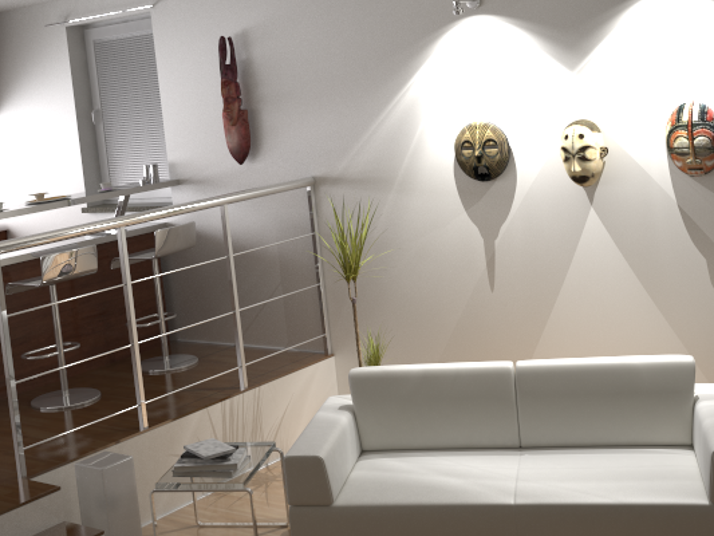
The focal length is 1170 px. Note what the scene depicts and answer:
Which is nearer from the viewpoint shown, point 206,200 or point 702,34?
point 702,34

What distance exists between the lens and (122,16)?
7546mm

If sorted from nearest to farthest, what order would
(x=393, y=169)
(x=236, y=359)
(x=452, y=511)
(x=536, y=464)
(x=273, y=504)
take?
(x=452, y=511) < (x=536, y=464) < (x=273, y=504) < (x=393, y=169) < (x=236, y=359)

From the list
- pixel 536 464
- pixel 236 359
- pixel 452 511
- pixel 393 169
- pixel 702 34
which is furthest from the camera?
pixel 236 359

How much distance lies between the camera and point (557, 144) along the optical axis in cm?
589

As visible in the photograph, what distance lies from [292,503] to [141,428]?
128 centimetres

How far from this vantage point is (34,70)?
8.09 meters

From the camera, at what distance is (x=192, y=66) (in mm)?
7206

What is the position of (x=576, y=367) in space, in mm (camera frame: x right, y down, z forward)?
(922, 414, 5175)

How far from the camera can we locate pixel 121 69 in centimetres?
778

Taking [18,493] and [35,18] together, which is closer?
[18,493]

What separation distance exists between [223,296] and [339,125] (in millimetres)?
1465

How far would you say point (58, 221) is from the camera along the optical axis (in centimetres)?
823

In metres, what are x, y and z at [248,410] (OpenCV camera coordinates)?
(-0.59, 0.76, 6.37)

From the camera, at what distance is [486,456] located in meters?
5.12

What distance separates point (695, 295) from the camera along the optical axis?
5.66 meters

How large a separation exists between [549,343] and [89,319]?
9.08 ft

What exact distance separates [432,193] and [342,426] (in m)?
1.71

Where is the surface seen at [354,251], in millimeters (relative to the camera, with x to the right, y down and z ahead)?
(-17, -90, 6097)

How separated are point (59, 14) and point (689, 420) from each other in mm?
4976

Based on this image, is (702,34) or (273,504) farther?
(273,504)

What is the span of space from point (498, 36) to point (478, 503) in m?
2.45

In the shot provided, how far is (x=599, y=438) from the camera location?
513 centimetres
